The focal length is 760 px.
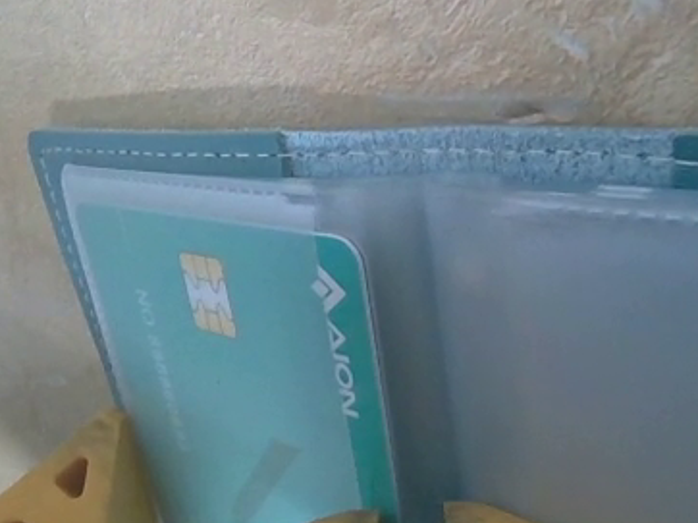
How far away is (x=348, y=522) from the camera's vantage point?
0.279ft

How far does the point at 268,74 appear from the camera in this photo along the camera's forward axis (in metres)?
0.094

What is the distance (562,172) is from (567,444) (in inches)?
1.13

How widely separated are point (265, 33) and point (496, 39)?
0.103 feet

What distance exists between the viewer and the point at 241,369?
0.346 feet

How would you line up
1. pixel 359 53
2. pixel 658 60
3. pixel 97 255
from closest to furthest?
pixel 658 60, pixel 359 53, pixel 97 255

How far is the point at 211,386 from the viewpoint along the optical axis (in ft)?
0.367

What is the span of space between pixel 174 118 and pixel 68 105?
2.6 centimetres

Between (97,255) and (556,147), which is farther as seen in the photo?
(97,255)

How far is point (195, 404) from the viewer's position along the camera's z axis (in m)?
0.116

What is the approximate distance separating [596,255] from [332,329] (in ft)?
0.113

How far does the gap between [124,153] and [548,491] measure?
76 mm

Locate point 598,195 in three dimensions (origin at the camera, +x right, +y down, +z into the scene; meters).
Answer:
(0.023, -0.006, 0.068)

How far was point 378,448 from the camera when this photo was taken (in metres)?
0.093

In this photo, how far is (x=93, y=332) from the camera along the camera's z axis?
0.433 feet

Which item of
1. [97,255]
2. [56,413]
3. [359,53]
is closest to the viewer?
[359,53]

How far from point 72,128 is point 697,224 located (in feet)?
0.323

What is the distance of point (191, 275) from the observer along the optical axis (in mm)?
105

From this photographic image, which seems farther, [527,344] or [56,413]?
[56,413]

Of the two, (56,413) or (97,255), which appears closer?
(97,255)

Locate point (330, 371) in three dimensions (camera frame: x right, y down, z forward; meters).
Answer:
(-0.002, 0.013, 0.094)

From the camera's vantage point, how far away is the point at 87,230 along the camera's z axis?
118 millimetres

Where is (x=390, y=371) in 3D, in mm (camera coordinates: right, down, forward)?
(5, 13, 90)
